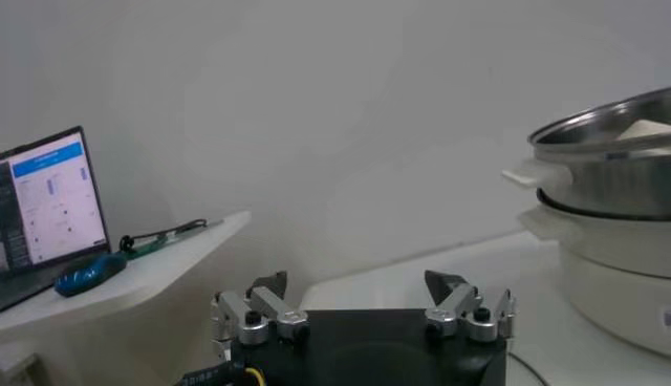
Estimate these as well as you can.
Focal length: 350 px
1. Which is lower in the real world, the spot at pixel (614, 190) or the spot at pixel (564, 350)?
the spot at pixel (564, 350)
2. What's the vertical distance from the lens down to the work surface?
30 cm
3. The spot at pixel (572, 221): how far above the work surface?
14 cm
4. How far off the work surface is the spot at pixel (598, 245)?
11 cm
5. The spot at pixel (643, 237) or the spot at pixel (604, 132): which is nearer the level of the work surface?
the spot at pixel (643, 237)
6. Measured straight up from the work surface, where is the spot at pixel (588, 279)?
6 cm
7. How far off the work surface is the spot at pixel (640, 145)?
21 cm
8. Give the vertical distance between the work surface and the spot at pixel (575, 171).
19 cm
